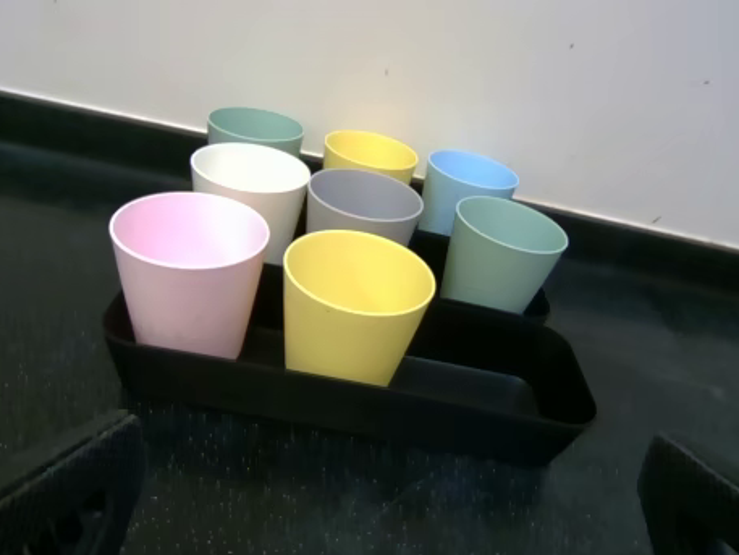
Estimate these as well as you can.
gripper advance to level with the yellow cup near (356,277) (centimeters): 19.4
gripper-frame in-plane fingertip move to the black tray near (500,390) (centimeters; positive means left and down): -7.4, +13.4
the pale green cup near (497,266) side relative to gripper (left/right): right
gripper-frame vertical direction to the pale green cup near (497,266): down
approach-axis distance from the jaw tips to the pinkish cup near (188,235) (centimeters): 18.8
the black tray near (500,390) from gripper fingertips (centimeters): 26.0
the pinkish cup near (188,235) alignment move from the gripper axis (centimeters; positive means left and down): +10.8, +2.4
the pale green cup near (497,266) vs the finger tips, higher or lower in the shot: higher
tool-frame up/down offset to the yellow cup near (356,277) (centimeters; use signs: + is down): +4.9
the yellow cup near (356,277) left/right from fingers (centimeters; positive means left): +1.8
